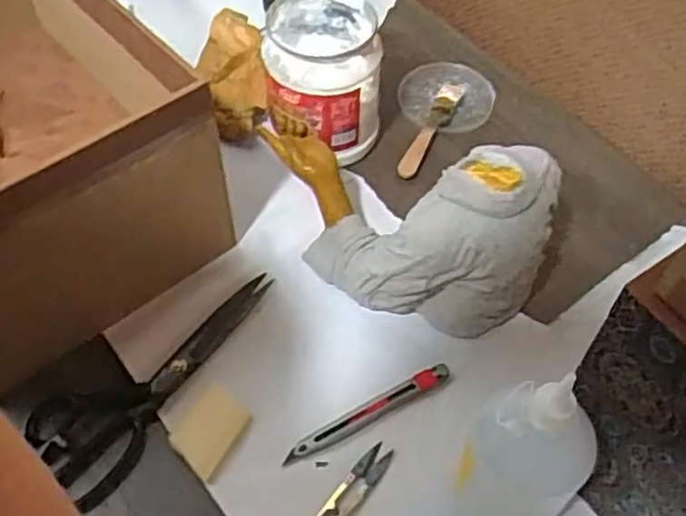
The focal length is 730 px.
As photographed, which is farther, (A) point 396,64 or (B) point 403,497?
(A) point 396,64

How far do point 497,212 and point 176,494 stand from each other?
1.059 ft

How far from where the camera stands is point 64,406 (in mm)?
577

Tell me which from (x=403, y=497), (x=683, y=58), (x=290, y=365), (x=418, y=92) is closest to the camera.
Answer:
(x=403, y=497)

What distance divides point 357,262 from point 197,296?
0.491ft

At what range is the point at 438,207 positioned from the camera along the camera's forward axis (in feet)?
1.823

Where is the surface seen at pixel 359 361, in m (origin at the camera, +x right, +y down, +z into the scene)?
(0.014, 0.087, 0.613)

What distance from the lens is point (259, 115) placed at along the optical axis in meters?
0.730

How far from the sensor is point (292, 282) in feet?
2.162

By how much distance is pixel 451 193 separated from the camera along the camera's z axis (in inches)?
21.69

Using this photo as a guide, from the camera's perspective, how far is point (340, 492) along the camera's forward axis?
55.3 centimetres

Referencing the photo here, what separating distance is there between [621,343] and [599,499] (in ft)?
0.541

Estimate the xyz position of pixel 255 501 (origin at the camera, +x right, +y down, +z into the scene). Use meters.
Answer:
(-0.066, 0.184, 0.550)

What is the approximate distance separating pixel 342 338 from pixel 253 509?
0.160m

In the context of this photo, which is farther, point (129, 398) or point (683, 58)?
point (683, 58)

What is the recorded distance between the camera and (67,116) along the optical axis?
0.693m

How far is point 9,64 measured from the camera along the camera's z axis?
0.704m

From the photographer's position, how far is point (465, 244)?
547 millimetres

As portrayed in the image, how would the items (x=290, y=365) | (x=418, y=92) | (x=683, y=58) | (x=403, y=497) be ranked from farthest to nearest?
(x=418, y=92)
(x=683, y=58)
(x=290, y=365)
(x=403, y=497)

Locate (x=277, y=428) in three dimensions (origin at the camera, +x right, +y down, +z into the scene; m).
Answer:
(-0.052, 0.136, 0.579)

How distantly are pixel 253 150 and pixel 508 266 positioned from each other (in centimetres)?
29.9

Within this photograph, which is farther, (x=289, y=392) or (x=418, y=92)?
(x=418, y=92)

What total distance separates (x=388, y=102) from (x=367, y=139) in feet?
0.274
